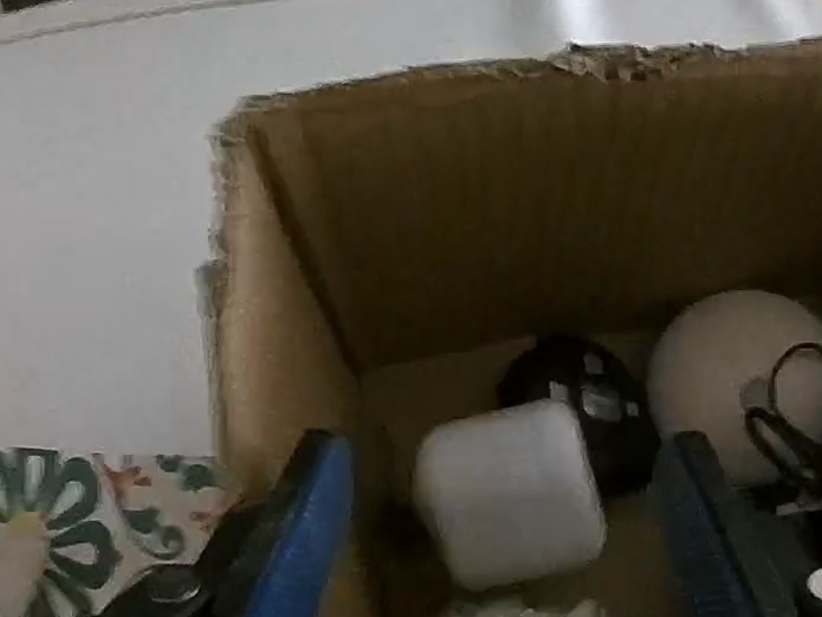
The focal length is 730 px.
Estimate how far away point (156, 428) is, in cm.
26.7
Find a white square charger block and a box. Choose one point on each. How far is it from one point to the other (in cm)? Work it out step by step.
White square charger block: pixel (507, 499), depth ≈ 18.0 cm
Box: pixel (422, 222), depth ≈ 19.1 cm
Difference in the image plane ≈ 7.5 cm
Depth difference = 19.1 - 18.0 = 1.1 cm
Straight-line distance = √(difference in the image plane² + depth difference²) = √(7.5² + 1.1²) = 7.6 cm
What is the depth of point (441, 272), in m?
0.216
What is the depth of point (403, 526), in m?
0.243
